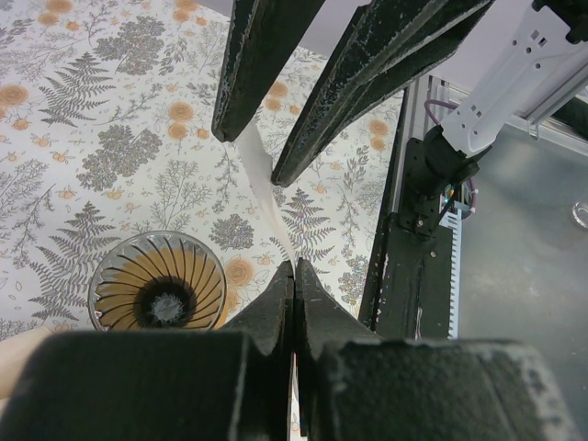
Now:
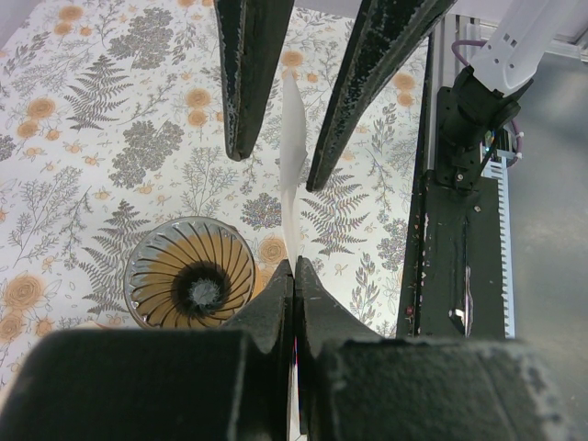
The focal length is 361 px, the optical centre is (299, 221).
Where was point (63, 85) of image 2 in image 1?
[40, 76]
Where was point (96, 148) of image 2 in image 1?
[66, 145]
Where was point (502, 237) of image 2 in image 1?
[452, 283]
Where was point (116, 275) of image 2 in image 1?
[70, 279]
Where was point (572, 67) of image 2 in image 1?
[522, 138]
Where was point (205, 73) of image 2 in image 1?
[191, 89]
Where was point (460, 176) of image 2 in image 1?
[421, 222]
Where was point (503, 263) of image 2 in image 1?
[451, 307]
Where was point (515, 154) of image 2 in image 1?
[470, 208]
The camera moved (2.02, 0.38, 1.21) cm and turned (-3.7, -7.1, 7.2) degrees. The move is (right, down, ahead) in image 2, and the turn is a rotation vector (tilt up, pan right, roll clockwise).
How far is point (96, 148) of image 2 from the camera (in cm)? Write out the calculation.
Match in image 1: (66, 145)
Lens distortion: small
With the camera's turn undone = (66, 145) rotated by (3.7, 7.1, -7.2) degrees = (114, 152)
Parallax in x = 114 - 96 = 18 px
Pixels from centre = 114 - 299 = -185 px
Depth = (focal length * move right - pixels from centre * move ahead) / parallax = (361 * 2.02 - (-185) * 1.21) / 18 = (729.22 - (-223.85)) / 18 = 953.07 / 18 = 52.9 cm
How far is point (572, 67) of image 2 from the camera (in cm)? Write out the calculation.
Match in image 1: (522, 138)
Lens distortion: small
With the camera's turn undone = (522, 138) rotated by (3.7, 7.1, -7.2) degrees = (579, 71)
Parallax in x = 579 - 572 = 7 px, too small to triangulate
Estimated depth: about 67.9 cm
